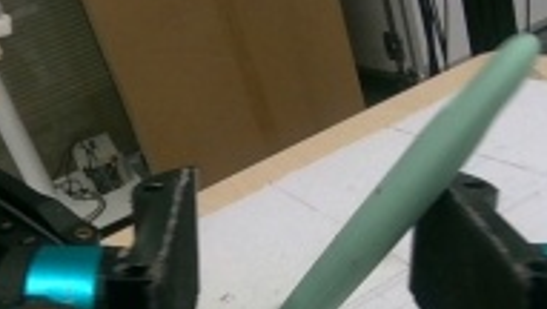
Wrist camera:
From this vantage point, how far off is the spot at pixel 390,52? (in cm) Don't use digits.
two hundred thirty-two centimetres
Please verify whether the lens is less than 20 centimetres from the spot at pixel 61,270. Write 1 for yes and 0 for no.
1
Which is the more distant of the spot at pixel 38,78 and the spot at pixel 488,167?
the spot at pixel 38,78
